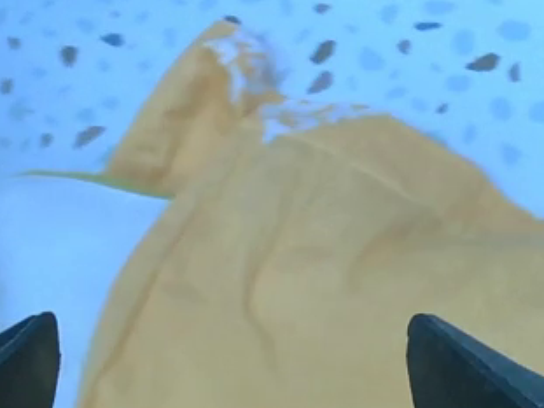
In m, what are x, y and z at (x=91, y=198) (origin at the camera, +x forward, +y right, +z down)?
(0.413, -0.109, -0.003)

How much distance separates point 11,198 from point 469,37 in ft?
1.02

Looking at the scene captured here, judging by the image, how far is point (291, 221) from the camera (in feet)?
1.25

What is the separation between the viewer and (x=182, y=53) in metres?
0.47

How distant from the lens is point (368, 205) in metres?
0.38

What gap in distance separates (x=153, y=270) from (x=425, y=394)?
0.26 metres

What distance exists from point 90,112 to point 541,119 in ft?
1.03

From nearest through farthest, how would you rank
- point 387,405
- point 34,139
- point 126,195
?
point 387,405
point 126,195
point 34,139

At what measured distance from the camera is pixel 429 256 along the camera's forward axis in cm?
35.8

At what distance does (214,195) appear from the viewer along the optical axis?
1.303 feet

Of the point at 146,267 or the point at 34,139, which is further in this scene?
the point at 34,139

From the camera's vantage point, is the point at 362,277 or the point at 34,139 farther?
the point at 34,139

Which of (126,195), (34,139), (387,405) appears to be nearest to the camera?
(387,405)

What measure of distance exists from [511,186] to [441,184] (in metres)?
0.05

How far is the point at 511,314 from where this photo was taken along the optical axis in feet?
1.08

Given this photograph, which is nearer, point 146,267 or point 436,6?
point 146,267

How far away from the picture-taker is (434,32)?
0.47 meters

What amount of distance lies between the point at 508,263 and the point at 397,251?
0.179ft

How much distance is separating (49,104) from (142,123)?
0.10 m

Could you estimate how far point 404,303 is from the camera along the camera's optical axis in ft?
1.14

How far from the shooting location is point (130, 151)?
0.48 m

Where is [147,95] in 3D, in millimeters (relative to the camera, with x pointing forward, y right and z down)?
(509, -92, -79)

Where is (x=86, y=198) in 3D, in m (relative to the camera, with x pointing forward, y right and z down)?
(0.414, -0.113, -0.003)
